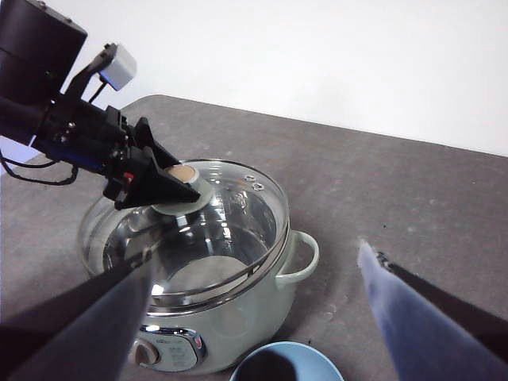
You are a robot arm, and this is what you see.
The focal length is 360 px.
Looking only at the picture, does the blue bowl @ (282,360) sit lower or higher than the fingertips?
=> In the picture, the blue bowl @ (282,360) appears lower than the fingertips.
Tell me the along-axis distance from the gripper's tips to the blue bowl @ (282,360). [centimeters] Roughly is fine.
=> Estimated 18 centimeters.
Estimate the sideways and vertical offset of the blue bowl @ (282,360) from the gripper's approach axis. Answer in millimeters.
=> The gripper should go 25 millimeters to the right and 241 millimeters down.
